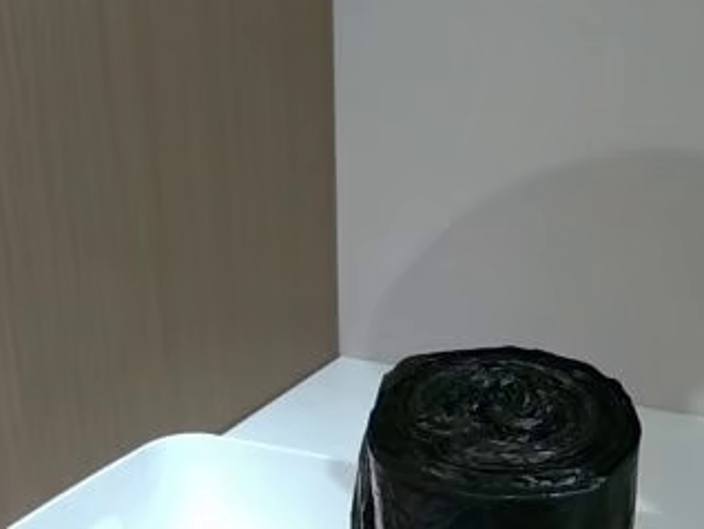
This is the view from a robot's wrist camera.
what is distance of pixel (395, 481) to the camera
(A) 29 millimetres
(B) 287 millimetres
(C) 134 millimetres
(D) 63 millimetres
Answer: C
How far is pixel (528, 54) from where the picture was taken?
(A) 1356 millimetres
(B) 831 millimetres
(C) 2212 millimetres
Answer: B
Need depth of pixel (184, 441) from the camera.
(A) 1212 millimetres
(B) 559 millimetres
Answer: B
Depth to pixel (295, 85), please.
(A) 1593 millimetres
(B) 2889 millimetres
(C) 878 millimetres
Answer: C
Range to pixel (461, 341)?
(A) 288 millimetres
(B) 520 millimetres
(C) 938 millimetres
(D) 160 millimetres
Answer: C
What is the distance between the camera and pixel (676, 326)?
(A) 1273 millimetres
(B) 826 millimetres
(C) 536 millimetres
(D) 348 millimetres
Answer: B
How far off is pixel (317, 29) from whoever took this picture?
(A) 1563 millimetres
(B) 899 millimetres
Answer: B
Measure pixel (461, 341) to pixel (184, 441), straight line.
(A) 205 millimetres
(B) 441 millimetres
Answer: B
